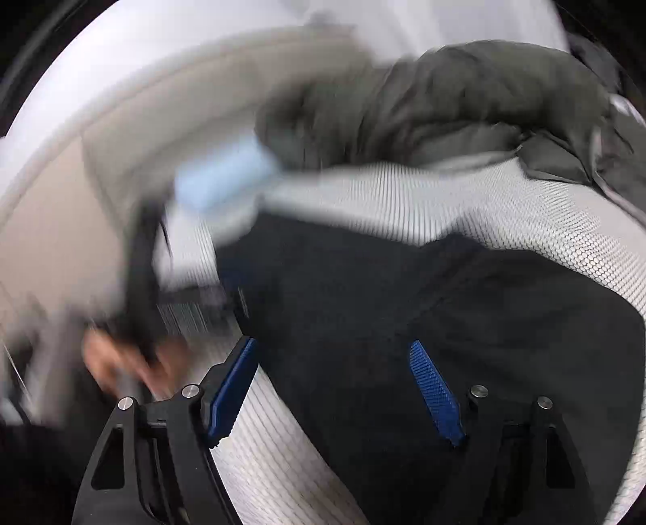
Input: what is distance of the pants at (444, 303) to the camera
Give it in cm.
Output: About 19.2 cm.
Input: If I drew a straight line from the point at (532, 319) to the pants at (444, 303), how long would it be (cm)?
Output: About 7.9 cm.
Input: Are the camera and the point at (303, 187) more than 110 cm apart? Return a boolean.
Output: False
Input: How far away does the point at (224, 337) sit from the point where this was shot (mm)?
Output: About 266 mm.
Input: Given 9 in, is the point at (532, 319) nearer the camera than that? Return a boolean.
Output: True
